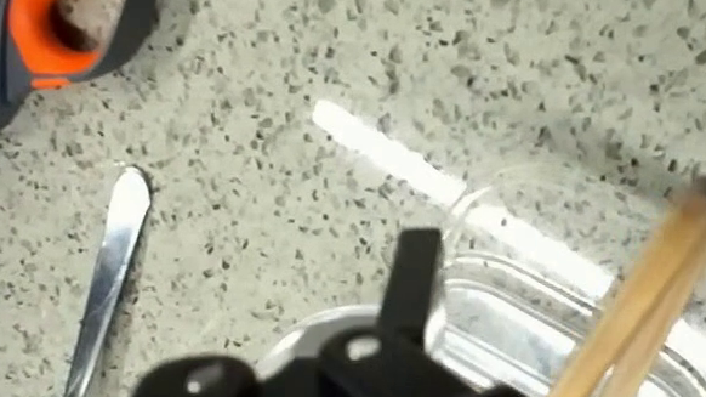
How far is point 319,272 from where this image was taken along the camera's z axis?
11.01 inches

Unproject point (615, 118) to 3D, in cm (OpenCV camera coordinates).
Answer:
(6.6, -2.0, 21.6)

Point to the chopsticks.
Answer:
(636, 301)

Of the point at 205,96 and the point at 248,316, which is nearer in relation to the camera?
the point at 205,96

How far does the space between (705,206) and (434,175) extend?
7.5 cm

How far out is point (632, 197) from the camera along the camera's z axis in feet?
0.722

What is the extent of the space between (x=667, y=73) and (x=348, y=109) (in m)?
0.091

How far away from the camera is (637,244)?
22.4cm

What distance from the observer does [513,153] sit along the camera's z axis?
233 mm

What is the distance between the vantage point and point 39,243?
337 mm

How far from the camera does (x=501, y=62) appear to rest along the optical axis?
8.91 inches

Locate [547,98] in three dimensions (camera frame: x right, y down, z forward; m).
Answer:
(0.050, -0.026, 0.223)

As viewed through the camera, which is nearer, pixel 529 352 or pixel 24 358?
pixel 529 352

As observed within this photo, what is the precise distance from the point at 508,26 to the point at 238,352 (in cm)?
14.9

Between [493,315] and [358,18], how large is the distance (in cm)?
9.1

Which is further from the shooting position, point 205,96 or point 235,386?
point 205,96

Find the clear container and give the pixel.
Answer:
(513, 336)

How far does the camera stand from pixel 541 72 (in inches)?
8.73

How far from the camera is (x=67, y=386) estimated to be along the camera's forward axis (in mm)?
344
